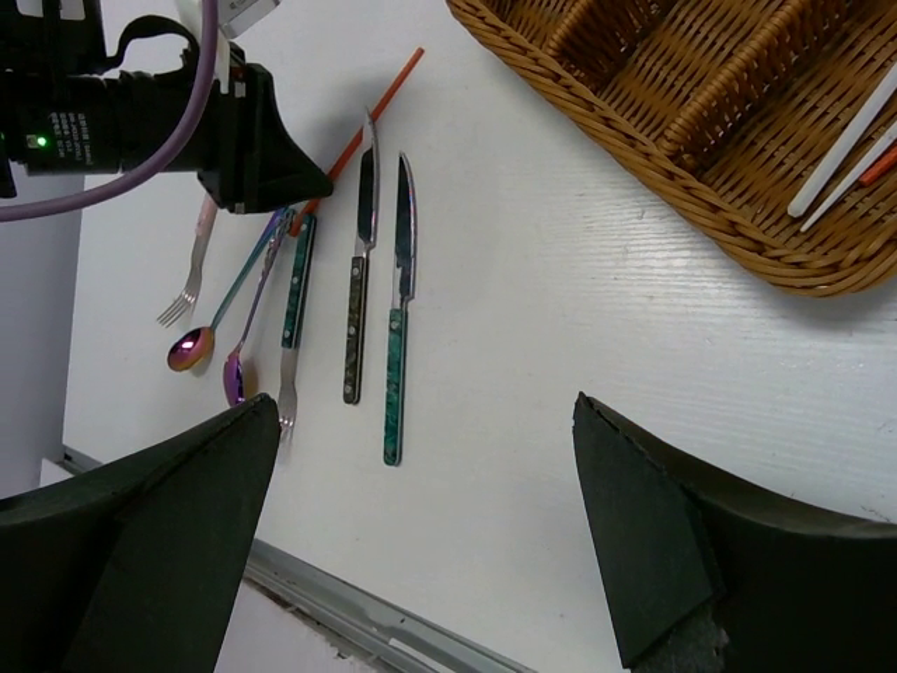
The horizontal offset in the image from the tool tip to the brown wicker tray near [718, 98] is 13 cm right.
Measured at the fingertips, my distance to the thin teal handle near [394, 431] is 26 cm.
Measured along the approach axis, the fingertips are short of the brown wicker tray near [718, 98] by 16 cm.
